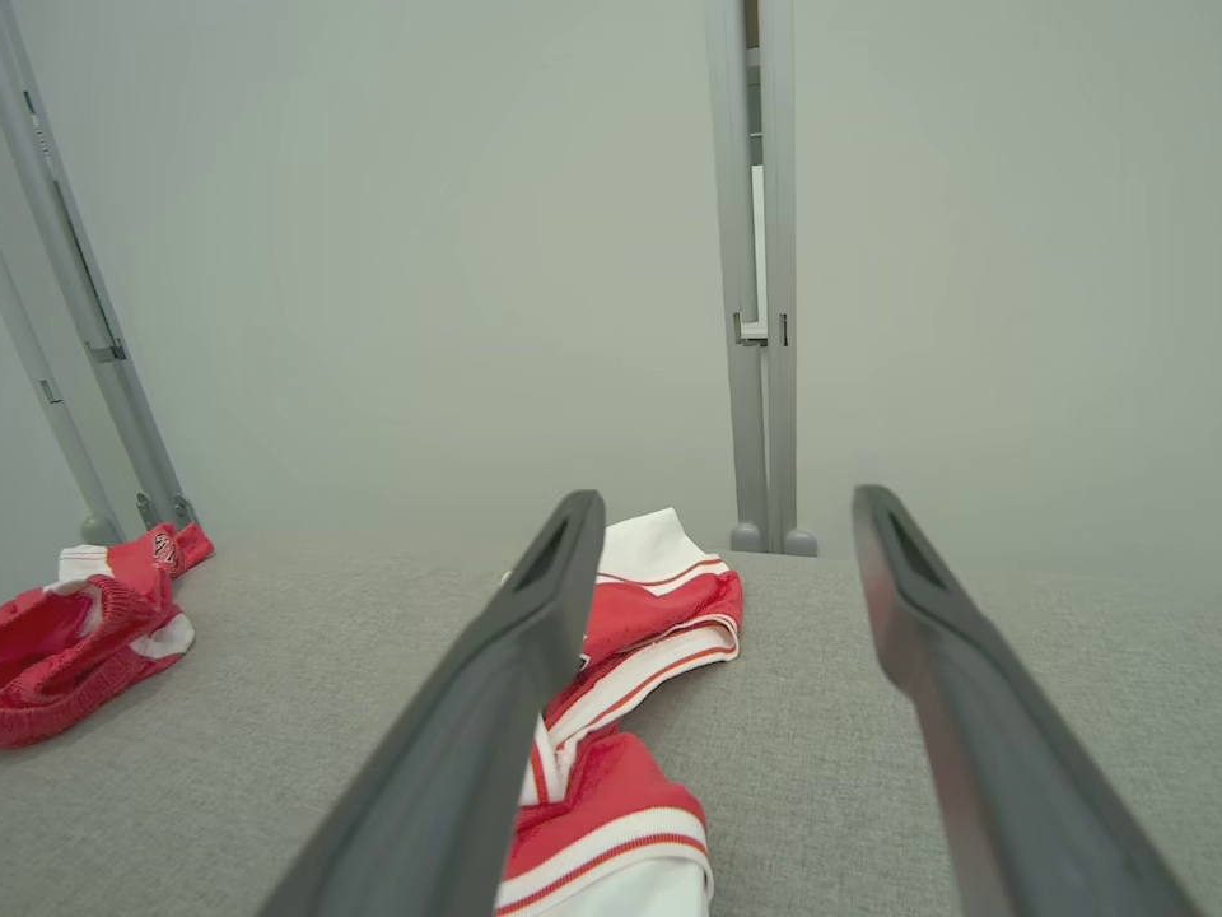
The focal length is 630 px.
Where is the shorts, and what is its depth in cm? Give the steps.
Location: (45, 650)
Edges: (44, 587), (112, 697)
Size in the image = √((112 - 44)² + (697 - 587)²) = 129 px
True size ≈ 7.4 cm
Depth = focal length × true size / size in the image = 630 × 7.4 / 129 = 36.1 cm
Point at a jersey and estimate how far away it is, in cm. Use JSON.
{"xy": [654, 613], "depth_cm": 34.7}
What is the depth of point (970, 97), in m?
0.577
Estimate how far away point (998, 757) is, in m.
0.066
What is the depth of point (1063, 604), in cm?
39.7
